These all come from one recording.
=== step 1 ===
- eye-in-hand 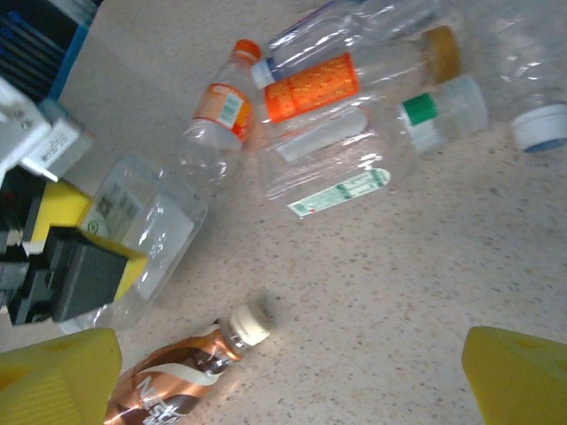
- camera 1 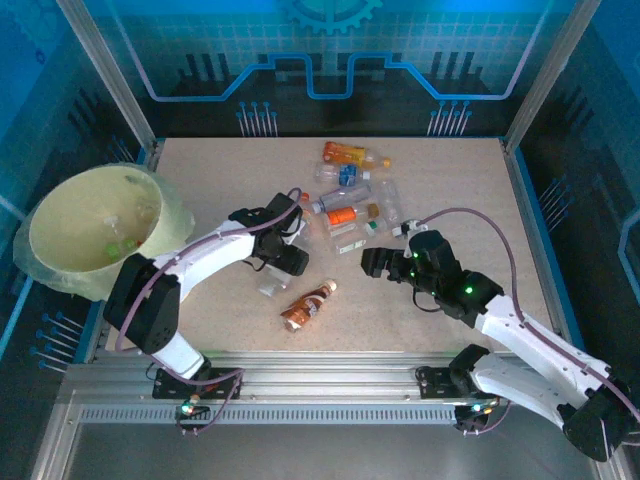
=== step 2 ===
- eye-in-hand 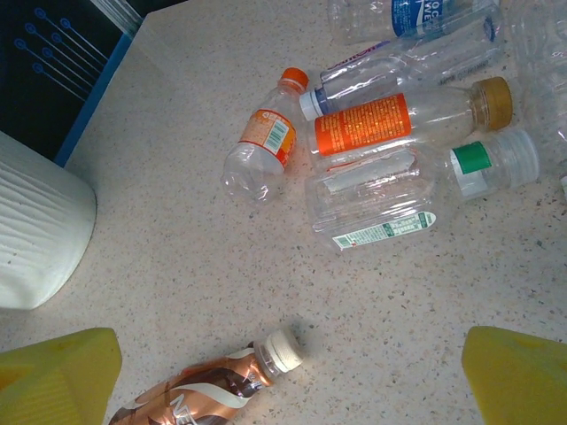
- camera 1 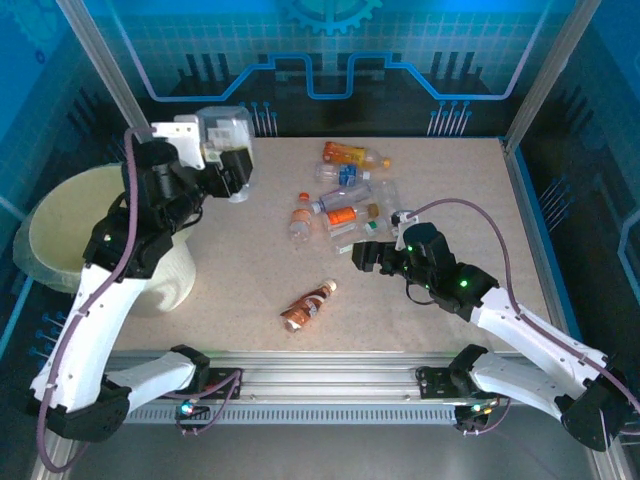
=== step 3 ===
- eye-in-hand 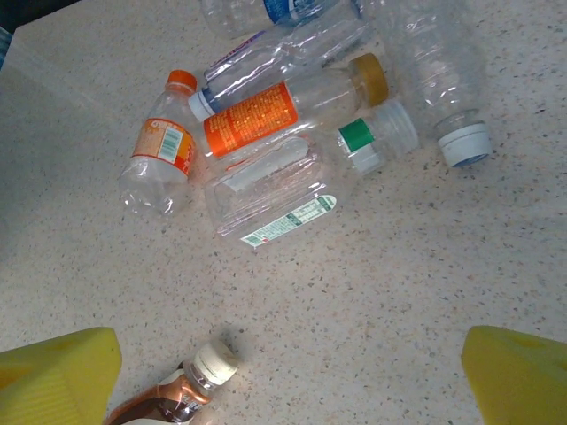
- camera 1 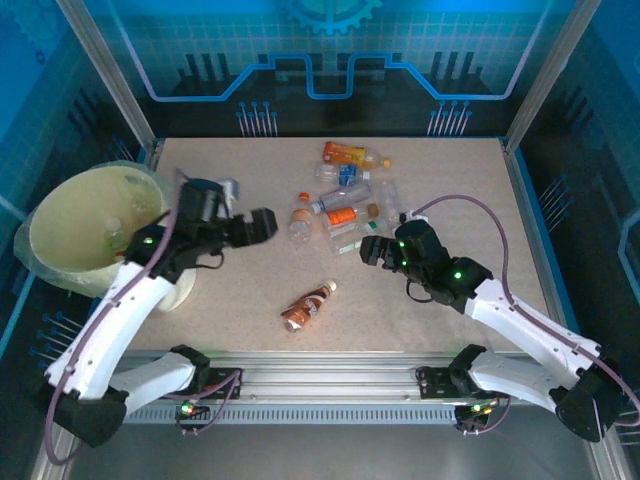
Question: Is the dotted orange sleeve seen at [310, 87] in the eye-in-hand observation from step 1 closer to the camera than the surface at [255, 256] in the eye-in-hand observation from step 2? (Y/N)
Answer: Y

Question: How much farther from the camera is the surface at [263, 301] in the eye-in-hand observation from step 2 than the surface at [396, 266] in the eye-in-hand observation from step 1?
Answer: 7.1 cm

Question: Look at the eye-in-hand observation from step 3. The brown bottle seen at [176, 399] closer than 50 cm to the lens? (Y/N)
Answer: Y

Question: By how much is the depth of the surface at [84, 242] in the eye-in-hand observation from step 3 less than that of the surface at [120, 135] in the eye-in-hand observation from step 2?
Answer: 18.0 cm

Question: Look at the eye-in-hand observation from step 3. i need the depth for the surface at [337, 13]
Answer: 30.6 cm

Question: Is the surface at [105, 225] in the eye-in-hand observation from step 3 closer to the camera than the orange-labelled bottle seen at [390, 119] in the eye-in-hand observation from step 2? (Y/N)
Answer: N

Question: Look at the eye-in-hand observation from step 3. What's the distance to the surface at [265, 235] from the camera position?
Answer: 27.3 cm

